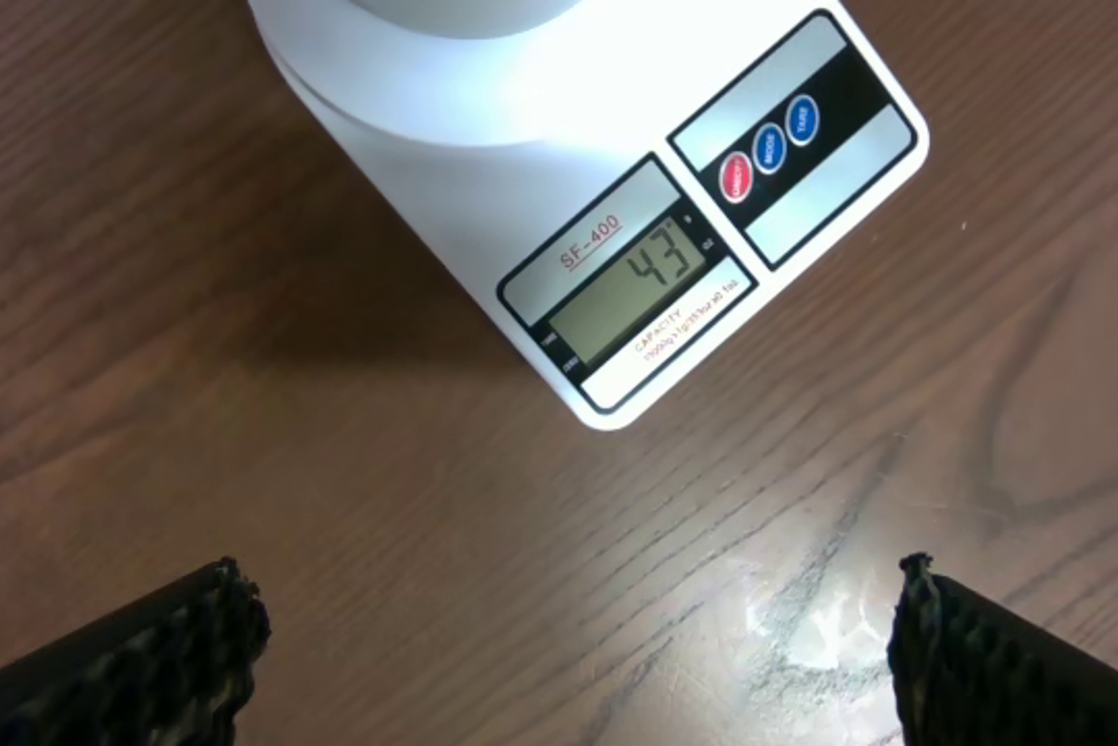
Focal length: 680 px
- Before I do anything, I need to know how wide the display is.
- Something like 1.9 cm.
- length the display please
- Maybe 5.1 cm.
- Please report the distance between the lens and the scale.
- 21.3 cm from the camera.
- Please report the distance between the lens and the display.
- Close to 21.7 cm.
